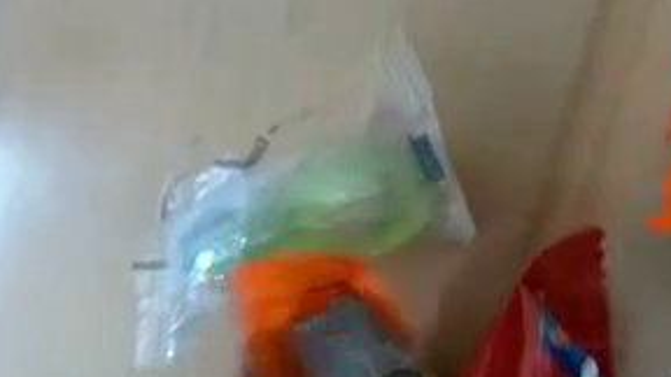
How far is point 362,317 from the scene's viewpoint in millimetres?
124

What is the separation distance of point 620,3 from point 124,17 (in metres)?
0.088

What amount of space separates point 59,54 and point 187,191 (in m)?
0.035

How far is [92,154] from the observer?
161 millimetres

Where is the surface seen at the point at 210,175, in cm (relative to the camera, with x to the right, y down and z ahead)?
(-2.3, -0.2, 15.0)

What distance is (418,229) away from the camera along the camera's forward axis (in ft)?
0.405

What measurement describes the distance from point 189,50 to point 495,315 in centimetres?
7.2

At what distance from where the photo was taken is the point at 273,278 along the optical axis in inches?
4.85

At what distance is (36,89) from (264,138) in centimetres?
5.0

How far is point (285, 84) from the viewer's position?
0.138m

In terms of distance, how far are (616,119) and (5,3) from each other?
0.382 ft

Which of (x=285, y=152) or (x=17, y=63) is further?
(x=17, y=63)

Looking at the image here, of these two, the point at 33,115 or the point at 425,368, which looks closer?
the point at 425,368

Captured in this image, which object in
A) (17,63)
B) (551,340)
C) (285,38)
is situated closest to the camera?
(551,340)

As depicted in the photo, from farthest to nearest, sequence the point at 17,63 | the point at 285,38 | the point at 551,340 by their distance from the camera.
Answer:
the point at 17,63, the point at 285,38, the point at 551,340

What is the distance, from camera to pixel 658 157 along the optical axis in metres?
0.112

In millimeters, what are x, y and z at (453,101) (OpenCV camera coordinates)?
(20, -14, 125)

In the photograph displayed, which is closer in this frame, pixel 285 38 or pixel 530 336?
pixel 530 336

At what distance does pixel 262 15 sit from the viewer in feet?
0.449

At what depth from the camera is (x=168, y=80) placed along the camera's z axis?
0.149 m

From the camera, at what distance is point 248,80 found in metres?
0.141

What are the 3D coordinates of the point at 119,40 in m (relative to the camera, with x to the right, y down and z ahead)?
(-0.038, -0.026, 0.151)

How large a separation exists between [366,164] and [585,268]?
0.039 meters
